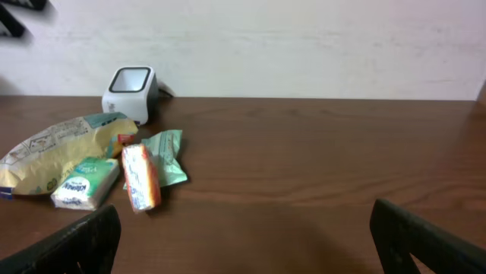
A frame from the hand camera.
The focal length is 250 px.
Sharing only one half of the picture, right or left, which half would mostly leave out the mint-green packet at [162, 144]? Right.
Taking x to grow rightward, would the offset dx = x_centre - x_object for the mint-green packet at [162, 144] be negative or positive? Positive.
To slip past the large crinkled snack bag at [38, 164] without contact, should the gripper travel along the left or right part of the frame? Right.
